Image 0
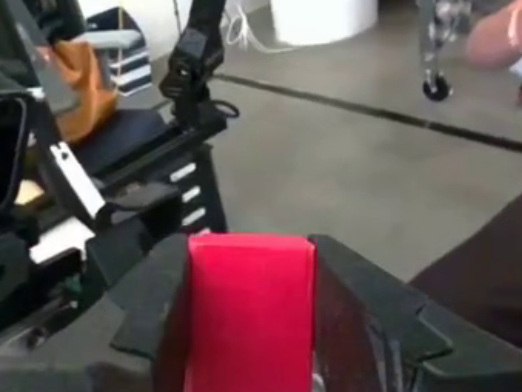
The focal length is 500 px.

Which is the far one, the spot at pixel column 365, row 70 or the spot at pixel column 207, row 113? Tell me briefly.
Farther: the spot at pixel column 365, row 70

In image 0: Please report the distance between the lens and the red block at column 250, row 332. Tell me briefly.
Roughly 0.3 feet from the viewpoint.

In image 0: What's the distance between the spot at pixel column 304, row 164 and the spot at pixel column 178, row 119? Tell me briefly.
roughly 4.6 feet

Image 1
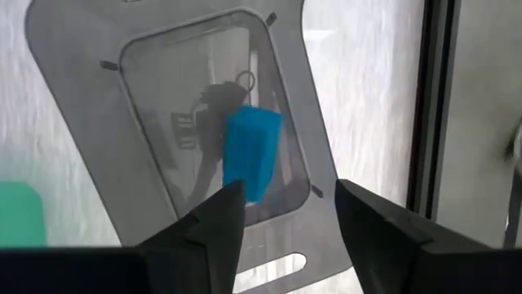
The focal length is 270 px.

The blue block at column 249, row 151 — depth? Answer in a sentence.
Its depth is about 0.7 feet.

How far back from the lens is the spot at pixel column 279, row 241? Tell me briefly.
Roughly 0.8 feet from the viewpoint.

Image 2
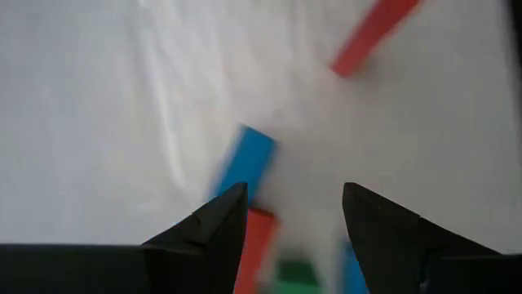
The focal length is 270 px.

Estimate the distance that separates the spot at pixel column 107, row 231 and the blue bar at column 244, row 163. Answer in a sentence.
The distance is about 0.4 feet.

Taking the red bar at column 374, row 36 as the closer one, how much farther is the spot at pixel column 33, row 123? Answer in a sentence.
My estimate is 0.2 feet.

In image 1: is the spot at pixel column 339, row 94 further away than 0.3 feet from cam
Yes

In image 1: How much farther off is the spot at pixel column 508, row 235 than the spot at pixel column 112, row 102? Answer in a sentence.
It's 0.3 feet deeper.

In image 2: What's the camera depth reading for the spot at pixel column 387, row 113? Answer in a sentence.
Its depth is about 0.6 feet.

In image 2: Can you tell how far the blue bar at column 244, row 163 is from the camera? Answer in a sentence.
The blue bar at column 244, row 163 sits about 0.6 feet away.

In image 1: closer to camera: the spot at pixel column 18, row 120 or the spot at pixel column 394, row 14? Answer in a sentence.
Pretty sure it's the spot at pixel column 18, row 120.

